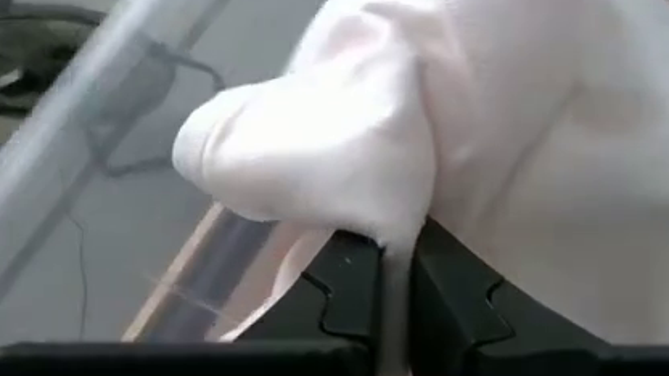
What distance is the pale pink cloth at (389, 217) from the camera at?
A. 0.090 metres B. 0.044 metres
A
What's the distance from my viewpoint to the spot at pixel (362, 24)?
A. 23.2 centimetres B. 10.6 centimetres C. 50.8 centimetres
B
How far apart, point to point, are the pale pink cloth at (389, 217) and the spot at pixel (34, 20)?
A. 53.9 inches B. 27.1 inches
A
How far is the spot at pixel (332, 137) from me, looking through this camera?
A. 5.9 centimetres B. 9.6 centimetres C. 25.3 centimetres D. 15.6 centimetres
B
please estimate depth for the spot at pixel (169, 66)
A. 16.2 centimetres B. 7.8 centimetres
A
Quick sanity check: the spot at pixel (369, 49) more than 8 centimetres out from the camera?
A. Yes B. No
A
